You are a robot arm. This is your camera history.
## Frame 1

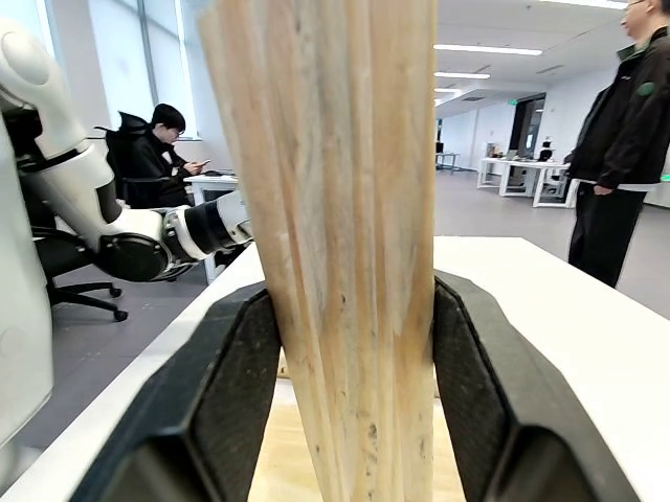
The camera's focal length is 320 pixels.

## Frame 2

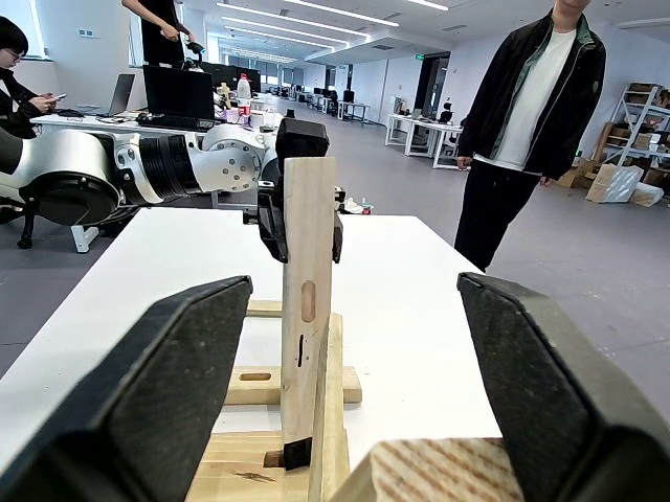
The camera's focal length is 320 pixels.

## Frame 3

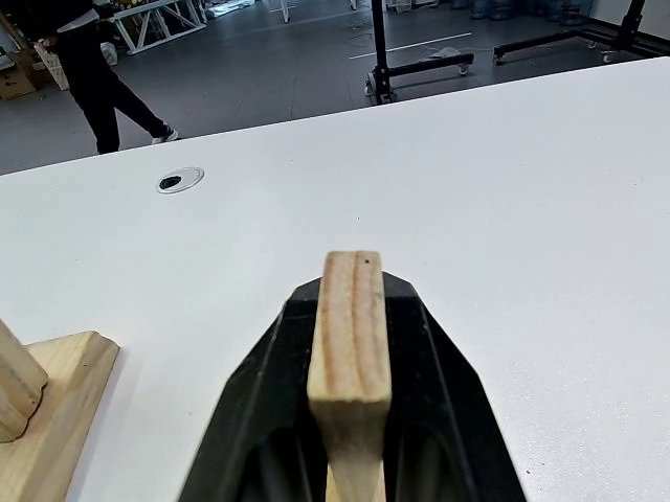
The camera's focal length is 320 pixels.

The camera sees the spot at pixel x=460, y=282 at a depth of 0.209 m.
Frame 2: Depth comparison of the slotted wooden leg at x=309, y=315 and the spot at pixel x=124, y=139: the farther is the spot at pixel x=124, y=139.
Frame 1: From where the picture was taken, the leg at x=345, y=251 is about 0.075 m away.
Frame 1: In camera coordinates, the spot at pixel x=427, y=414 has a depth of 0.093 m.
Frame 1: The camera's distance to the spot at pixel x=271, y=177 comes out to 0.072 m.
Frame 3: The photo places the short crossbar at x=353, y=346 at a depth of 0.059 m.
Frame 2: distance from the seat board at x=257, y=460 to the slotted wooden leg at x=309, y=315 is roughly 0.125 m
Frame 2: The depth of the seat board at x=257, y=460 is 0.253 m.
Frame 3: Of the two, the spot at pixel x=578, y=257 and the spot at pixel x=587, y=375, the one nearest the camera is the spot at pixel x=587, y=375.
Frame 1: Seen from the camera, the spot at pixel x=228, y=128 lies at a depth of 0.073 m.
